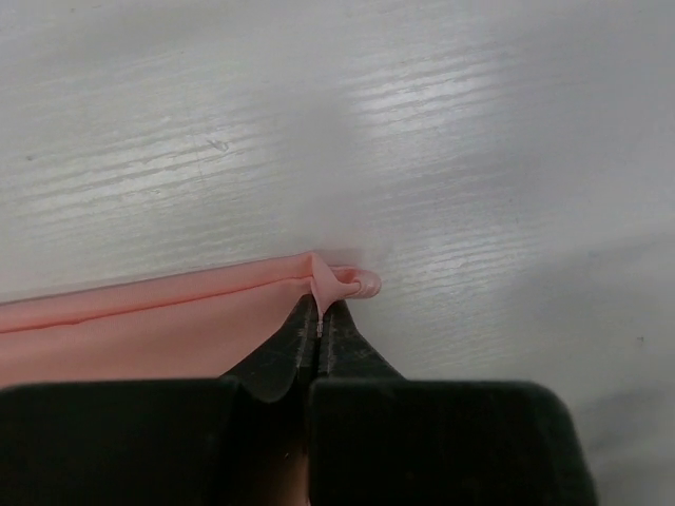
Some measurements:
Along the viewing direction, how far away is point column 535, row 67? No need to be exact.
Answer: Point column 535, row 67 appears at a camera distance of 5 inches.
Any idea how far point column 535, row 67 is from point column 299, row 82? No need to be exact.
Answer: distance from point column 535, row 67 to point column 299, row 82 is roughly 3 inches
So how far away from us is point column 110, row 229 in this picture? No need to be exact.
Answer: Relative to the camera, point column 110, row 229 sits at a depth of 6 inches.
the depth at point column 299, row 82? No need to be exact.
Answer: The distance between the lens and point column 299, row 82 is 5 inches.
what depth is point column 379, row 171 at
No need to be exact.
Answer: In this image, the depth of point column 379, row 171 is roughly 6 inches.
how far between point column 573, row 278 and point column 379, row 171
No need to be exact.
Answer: The Euclidean distance from point column 573, row 278 to point column 379, row 171 measures 3 inches.
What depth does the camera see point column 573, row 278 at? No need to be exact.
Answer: Point column 573, row 278 appears at a camera distance of 6 inches.
